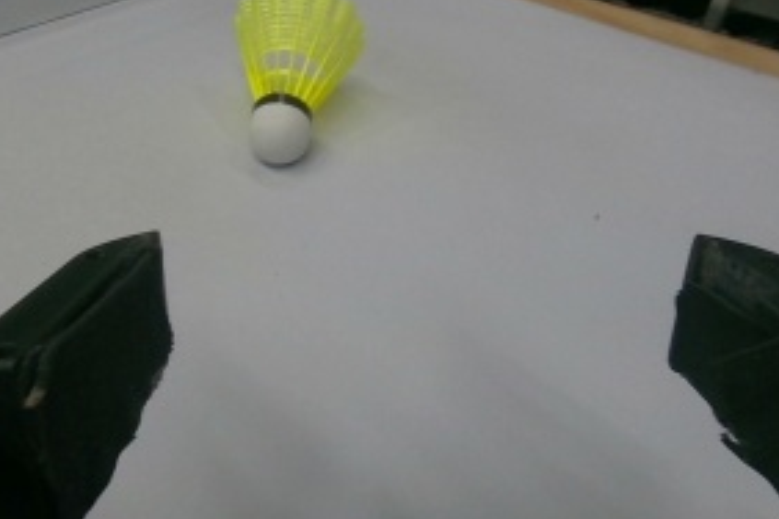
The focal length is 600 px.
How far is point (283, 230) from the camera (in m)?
0.238
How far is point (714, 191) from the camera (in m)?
0.266
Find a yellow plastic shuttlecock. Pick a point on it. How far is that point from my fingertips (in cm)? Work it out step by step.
Where the fingertips would meet: at (405, 266), depth ≈ 11.2 cm
Yellow plastic shuttlecock: at (299, 26), depth ≈ 27.0 cm
Ahead = object depth - fingertip depth = 27.0 - 11.2 = 15.8 cm
Right of the fingertips ≈ -3.5 cm
Down from the fingertips ≈ -9.9 cm
Straight-line distance = sqrt(ahead^2 + right^2 + down^2) = sqrt(15.8^2 + (-3.5)^2 + (-9.9)^2) = 19.0 cm
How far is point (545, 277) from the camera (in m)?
0.224
